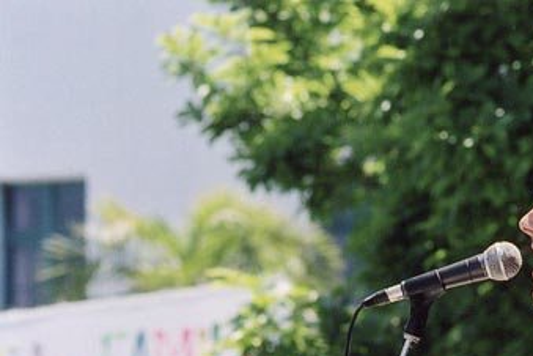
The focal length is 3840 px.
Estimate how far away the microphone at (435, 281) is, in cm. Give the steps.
Edges: (364, 309), (517, 246)
Actual size across the line of sight ≈ 22.9 cm
Size in pixels = √((517 − 364)² + (309 − 246)²) = 165 px
Depth = focal length × actual size ÷ size in pixels = 3840 × 22.9 ÷ 165 = 532.9 cm
